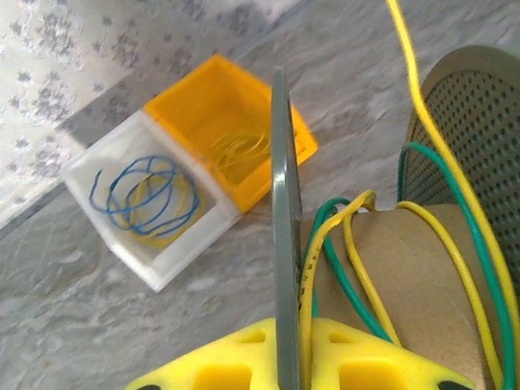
Query: Is the white bin near (154, 253) thinner than 29 cm across? Return a boolean.
Result: True
Query: In which horizontal direction must the white bin near (154, 253) be translated to be centred in the frame?
Result: right
Query: Down or up: in the picture, where is the white bin near (154, 253) compared with the orange bin near (226, 100)?
Result: down
